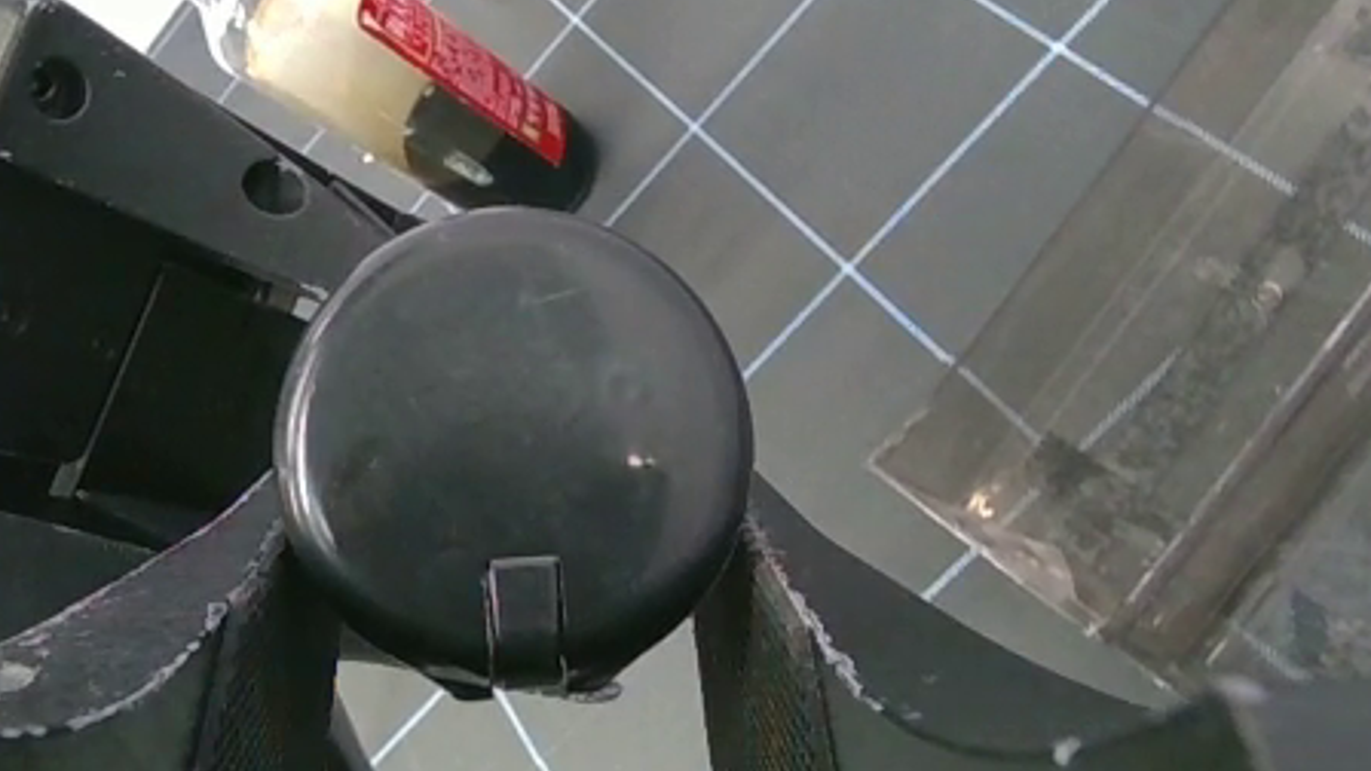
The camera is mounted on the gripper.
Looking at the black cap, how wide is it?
40 millimetres
